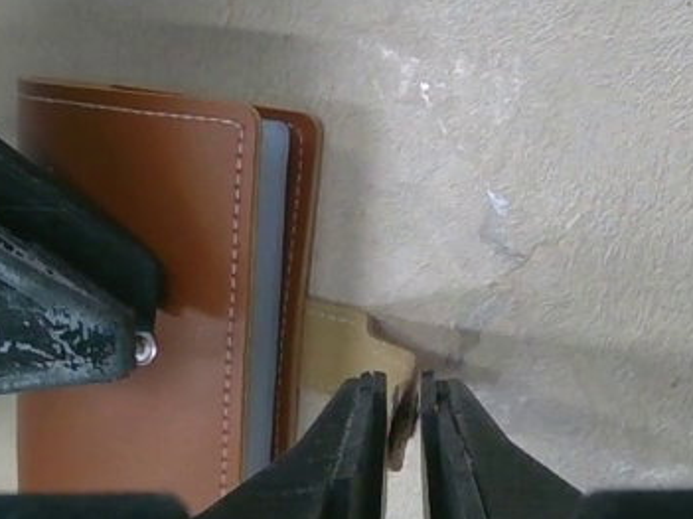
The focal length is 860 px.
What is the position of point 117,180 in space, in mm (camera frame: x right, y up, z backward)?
(-47, 17, -181)

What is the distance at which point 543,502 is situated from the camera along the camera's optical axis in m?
0.082

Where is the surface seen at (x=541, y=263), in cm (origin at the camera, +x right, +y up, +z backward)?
(4.0, -0.1, -17.1)

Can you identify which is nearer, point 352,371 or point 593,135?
point 593,135

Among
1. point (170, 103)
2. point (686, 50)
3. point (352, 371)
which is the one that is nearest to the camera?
point (686, 50)

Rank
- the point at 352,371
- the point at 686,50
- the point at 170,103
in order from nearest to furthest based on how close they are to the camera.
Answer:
the point at 686,50 < the point at 170,103 < the point at 352,371

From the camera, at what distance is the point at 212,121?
168mm

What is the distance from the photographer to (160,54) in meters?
0.205

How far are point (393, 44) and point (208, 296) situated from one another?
6.4cm

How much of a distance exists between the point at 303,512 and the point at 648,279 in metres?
0.104

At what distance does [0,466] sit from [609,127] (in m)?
0.197

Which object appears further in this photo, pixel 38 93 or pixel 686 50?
pixel 38 93

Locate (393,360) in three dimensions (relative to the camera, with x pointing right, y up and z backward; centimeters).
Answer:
(1.1, -2.2, -18.9)

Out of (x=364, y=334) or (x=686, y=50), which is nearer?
(x=686, y=50)

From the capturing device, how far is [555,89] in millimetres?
163

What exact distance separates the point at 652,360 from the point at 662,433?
0.015m

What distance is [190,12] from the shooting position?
0.653ft

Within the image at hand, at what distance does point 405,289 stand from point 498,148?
3.7 centimetres

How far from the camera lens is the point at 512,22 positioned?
16.5 centimetres

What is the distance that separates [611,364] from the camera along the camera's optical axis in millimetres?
168

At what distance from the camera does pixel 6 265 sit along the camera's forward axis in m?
0.149

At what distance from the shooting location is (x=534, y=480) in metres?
0.089

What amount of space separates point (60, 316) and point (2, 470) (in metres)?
0.124
